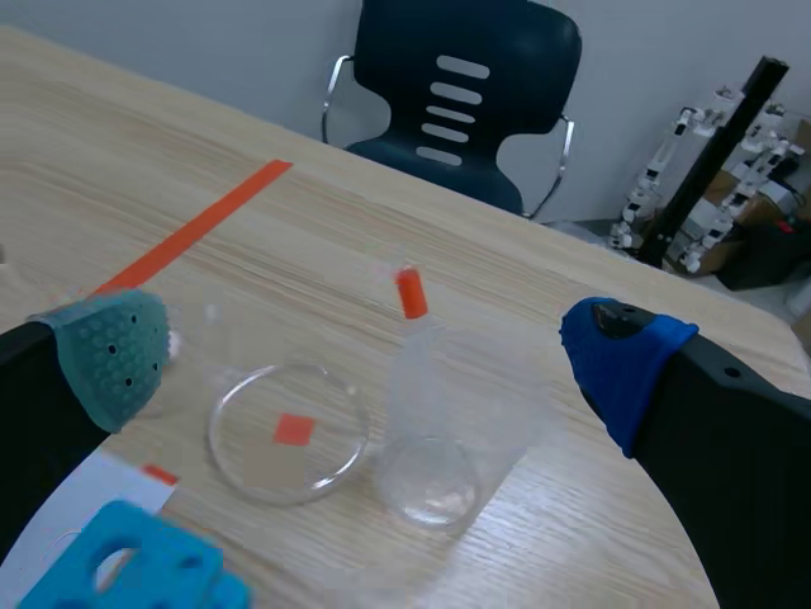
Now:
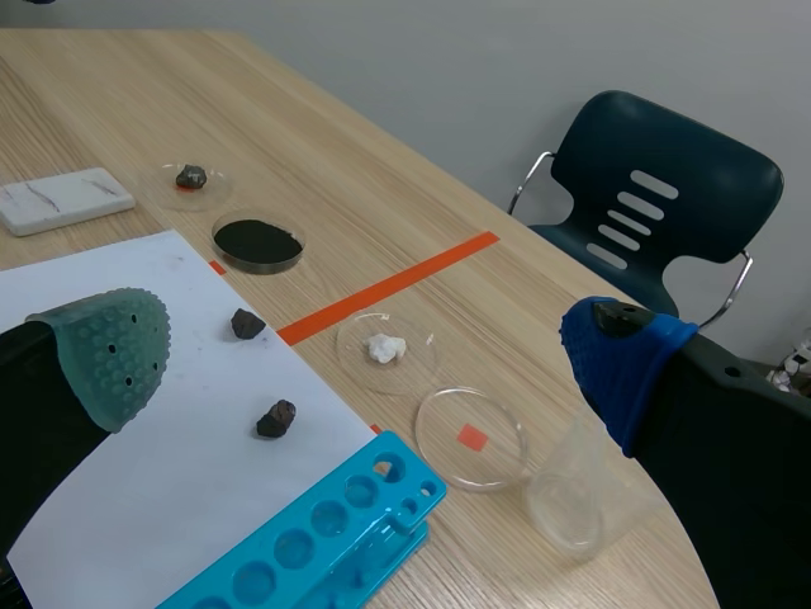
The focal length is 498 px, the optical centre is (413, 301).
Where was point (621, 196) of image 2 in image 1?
[434, 87]
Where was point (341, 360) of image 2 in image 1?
hidden
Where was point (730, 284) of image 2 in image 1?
[558, 151]
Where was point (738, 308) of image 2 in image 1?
[573, 175]
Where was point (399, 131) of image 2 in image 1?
[170, 69]
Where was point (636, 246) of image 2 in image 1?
[465, 138]
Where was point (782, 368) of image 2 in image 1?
[621, 219]
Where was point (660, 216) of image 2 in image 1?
[478, 99]
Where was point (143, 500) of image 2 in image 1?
out of view
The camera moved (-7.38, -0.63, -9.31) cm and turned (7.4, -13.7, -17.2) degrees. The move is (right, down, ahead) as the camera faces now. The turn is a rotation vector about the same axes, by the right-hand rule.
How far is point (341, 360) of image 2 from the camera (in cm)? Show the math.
In image 1: hidden, so can't triangulate
Estimated depth ≈ 41.3 cm
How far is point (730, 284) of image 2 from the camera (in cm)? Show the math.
In image 1: (558, 151)
Lens distortion: small
Without the rotation = (558, 151) rotated by (-7.4, 13.7, 17.2) degrees = (726, 277)
Shift in y = 277 − 284 = -7 px, too small to triangulate
Estimated depth ≈ 153.4 cm
